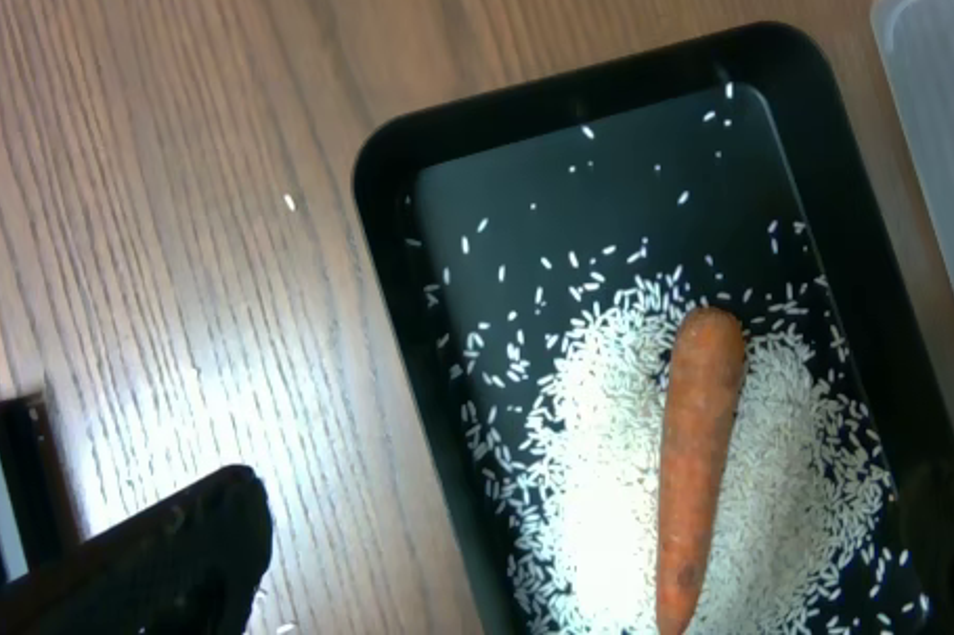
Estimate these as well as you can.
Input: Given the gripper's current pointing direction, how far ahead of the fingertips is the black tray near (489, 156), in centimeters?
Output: 20.0 cm
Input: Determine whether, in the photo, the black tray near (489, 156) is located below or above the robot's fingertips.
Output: above
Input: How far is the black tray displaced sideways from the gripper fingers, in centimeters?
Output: 3.7 cm to the left
